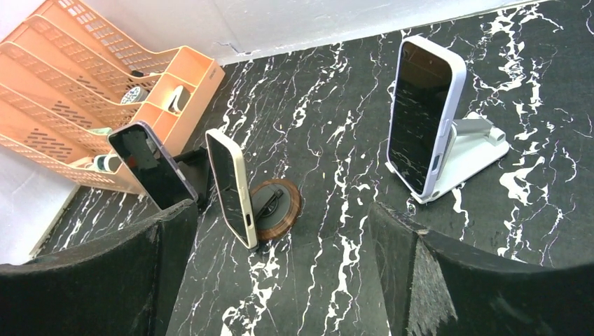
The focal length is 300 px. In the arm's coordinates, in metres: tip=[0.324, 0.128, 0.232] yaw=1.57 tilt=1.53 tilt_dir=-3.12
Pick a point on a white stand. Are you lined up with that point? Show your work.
White stand: at (477, 147)
Where the gripper would land if lowered straight down: (385, 304)
Gap right in the image ≈ 0.134 m
Gap up in the image ≈ 0.147 m
Image right, in the arm's axes = (cos(yaw), sin(yaw)) = (cos(1.57), sin(1.57)) = (0.001, 1.000)
Image up, in the arm's axes = (-sin(yaw), cos(yaw)) = (-1.000, 0.001)
Move = gap right × image right + gap up × image up = 0.134 × (0.001, 1.000) + 0.147 × (-1.000, 0.001) = (-0.147, 0.134) m
Goal = tip + move = (0.324, 0.128) + (-0.147, 0.134) = (0.177, 0.262) m
Distance to move = √((-0.147)² + 0.134²) = 0.199 m
Lined up (within 0.02 m)? 0.199 ≥ 0.02, so no
